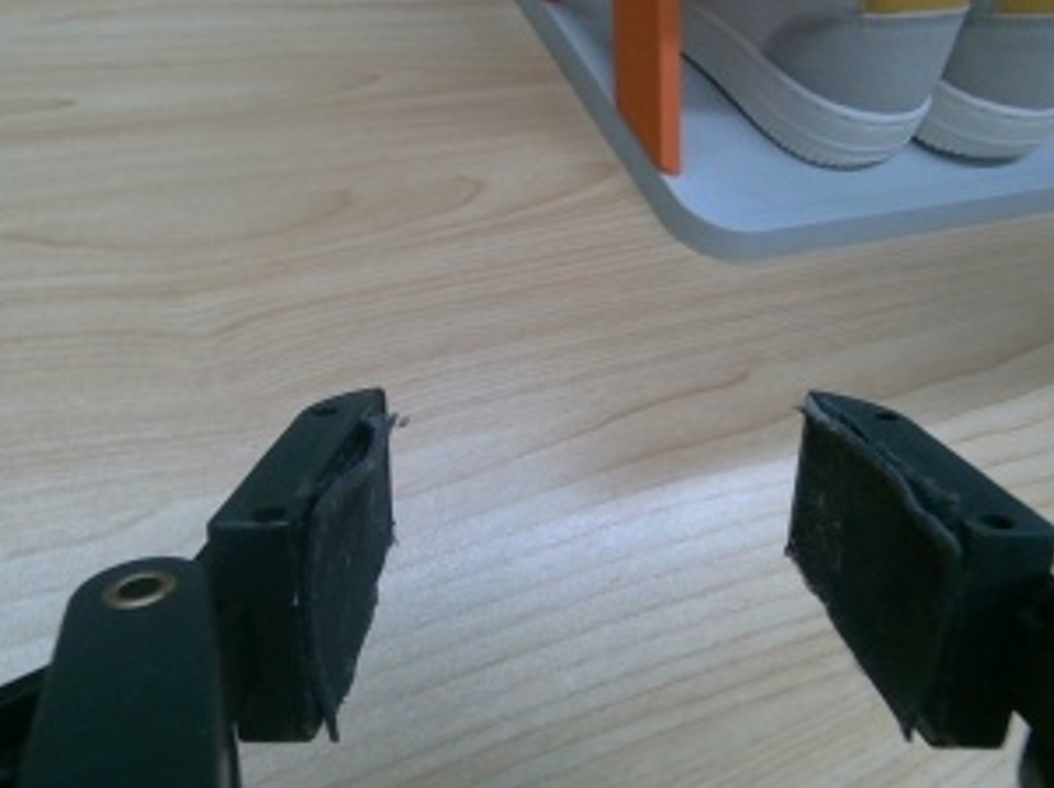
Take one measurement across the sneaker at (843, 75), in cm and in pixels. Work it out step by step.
Physical size ≈ 7.8 cm
Endpoints: (709, 75), (940, 75)
Size in pixels = 940 - 709 = 231 px
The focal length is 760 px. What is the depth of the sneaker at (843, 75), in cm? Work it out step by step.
Distance = focal length × physical size / size in pixels = 760 × 7.8 / 231 = 25.7 cm
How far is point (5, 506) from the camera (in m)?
0.161
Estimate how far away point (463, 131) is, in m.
0.263
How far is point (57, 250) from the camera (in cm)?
20.3
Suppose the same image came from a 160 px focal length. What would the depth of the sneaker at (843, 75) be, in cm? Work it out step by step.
Distance = focal length × physical size / size in pixels = 160 × 7.8 / 231 = 5.4 cm
